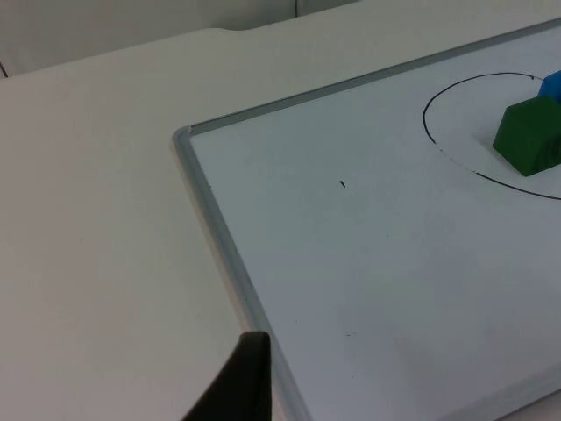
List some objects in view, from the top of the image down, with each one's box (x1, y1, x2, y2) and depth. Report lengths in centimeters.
whiteboard: [176, 23, 561, 421], 45.7 cm
green cube: [494, 96, 561, 176], 49.1 cm

